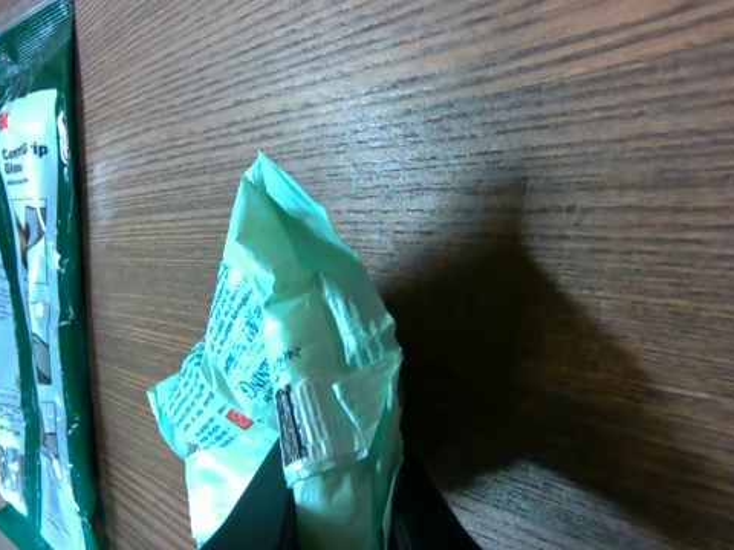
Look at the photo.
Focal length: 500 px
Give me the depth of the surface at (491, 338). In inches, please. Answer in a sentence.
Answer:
The surface at (491, 338) sits 4.0 in from the camera.
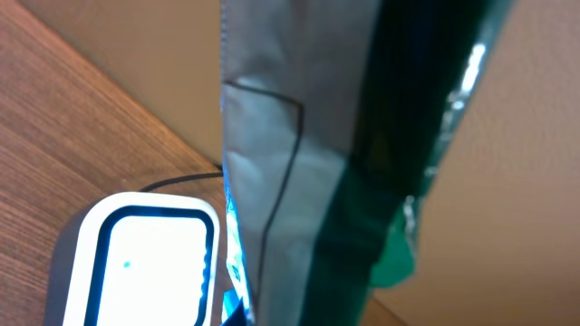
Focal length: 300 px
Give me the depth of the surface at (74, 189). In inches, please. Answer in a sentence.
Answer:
The surface at (74, 189) sits 9.1 in from the camera.
